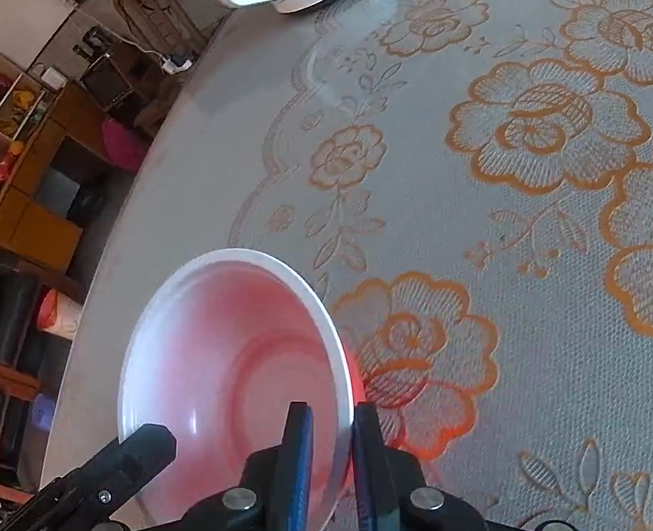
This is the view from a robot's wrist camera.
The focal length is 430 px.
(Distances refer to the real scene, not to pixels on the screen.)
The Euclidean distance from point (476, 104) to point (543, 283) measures 12.3 centimeters.
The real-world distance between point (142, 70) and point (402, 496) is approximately 252.7 centimeters.
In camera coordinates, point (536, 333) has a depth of 16.0 centimeters.
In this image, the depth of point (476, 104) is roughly 23.5 centimeters.
